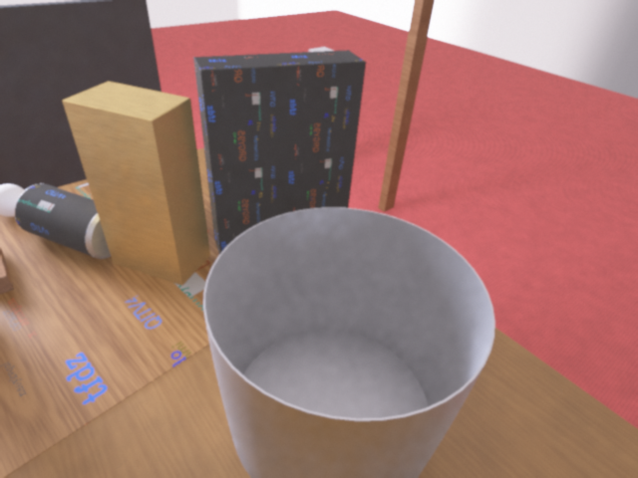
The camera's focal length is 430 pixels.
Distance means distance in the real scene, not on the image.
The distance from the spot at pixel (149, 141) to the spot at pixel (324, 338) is 0.262 m.
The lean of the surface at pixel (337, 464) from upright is 2°.
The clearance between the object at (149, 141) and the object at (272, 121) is 0.011 m.
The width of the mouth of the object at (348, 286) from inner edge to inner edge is 0.197 m.
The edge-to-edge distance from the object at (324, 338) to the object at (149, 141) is 0.130 m.
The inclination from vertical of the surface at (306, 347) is 90°.
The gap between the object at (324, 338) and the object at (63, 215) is 0.235 m.
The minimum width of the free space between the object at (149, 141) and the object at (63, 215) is 0.006 m.
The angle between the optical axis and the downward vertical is 52°.
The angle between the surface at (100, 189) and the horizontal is 90°.
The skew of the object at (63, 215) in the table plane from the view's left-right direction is 23°.
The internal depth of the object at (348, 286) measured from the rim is 0.154 m.
